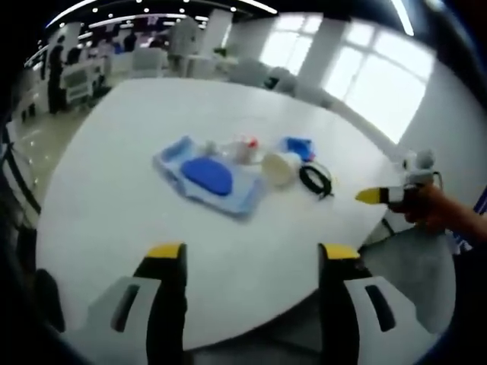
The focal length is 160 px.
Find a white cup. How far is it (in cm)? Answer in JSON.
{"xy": [279, 166], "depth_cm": 33.4}
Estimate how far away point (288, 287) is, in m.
0.197
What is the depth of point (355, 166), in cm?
64.1
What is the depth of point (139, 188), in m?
0.235
